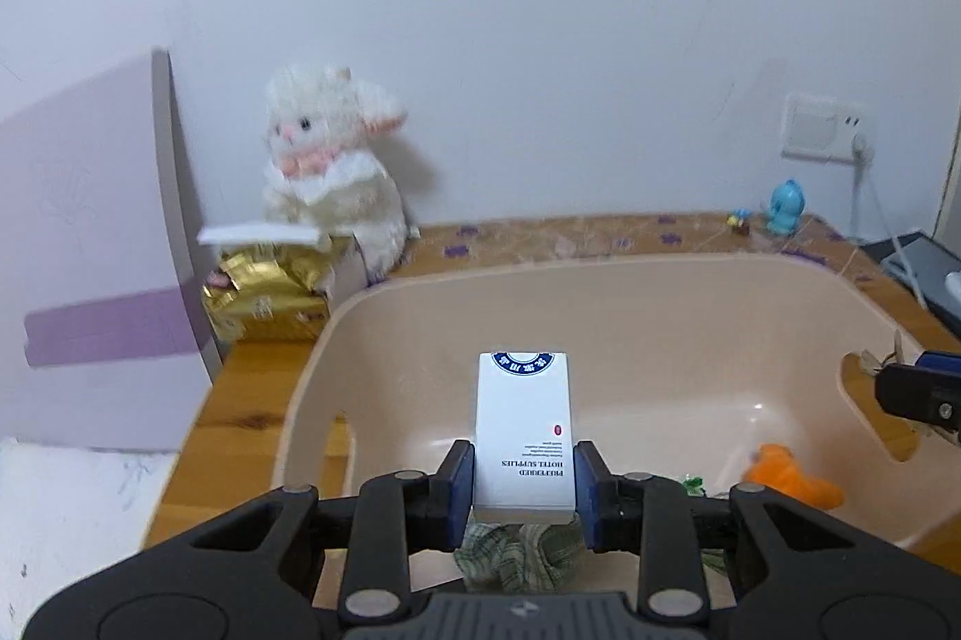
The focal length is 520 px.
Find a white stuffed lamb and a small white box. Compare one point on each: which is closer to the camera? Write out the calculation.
White stuffed lamb: pixel (331, 168), depth ≈ 46.0 cm
Small white box: pixel (525, 432), depth ≈ 15.4 cm
Compare the depths: 15.4 < 46.0
Closer: small white box
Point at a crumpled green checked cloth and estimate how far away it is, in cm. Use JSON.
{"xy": [518, 560], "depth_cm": 22.8}
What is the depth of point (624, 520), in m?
0.099
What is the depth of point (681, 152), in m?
0.618
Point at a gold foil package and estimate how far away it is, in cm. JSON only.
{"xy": [269, 300], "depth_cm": 41.8}
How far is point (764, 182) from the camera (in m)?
0.651
